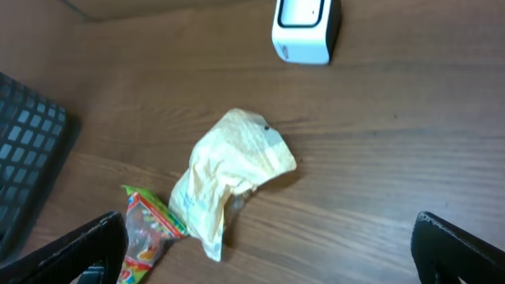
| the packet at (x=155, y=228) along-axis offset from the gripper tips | 0.245 m |
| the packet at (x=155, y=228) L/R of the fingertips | left |
